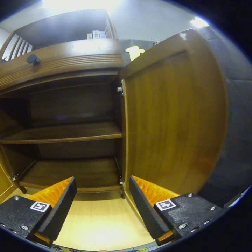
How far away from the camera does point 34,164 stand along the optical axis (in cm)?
31.8

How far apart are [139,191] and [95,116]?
37.0 centimetres

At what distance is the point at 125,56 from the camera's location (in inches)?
23.71

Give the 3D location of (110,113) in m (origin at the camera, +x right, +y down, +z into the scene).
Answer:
(-0.060, -0.057, 0.433)

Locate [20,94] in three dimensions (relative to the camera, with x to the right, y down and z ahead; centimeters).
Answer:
(-32.9, -12.4, 22.5)

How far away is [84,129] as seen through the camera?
0.292m

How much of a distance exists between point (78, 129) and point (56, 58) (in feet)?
0.720

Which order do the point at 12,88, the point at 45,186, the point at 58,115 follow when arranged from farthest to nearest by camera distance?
the point at 58,115 → the point at 45,186 → the point at 12,88

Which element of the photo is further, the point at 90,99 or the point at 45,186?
the point at 90,99

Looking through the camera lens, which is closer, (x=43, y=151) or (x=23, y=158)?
(x=23, y=158)

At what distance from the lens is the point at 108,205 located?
0.865ft

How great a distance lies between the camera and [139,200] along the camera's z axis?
90 mm

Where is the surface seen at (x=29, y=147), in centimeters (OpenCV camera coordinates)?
(-38.0, 10.1, 31.9)

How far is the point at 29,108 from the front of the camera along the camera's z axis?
331 millimetres

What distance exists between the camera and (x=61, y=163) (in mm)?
378

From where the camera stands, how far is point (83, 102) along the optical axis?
1.307 feet

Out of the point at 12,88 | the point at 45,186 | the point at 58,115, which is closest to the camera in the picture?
the point at 12,88

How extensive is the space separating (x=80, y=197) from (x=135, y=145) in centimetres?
30.4

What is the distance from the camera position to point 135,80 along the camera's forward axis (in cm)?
15.5

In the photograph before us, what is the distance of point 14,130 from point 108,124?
0.335m

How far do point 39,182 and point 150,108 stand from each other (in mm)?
378

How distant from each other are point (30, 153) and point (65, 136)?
27.9cm

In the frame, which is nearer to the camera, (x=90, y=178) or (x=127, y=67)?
(x=127, y=67)
